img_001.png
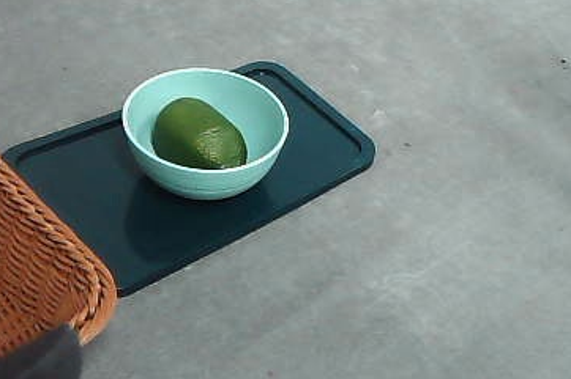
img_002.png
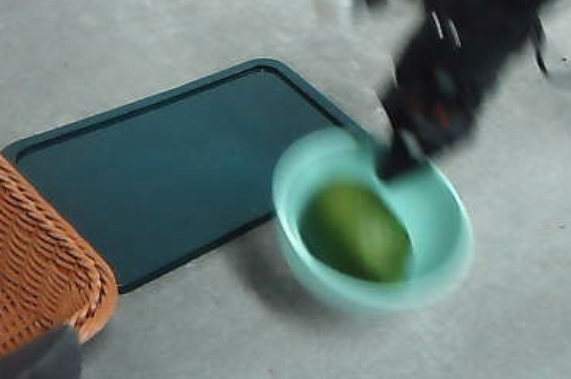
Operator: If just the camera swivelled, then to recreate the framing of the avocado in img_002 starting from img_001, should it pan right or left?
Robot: left
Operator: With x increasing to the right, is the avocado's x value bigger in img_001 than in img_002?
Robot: no
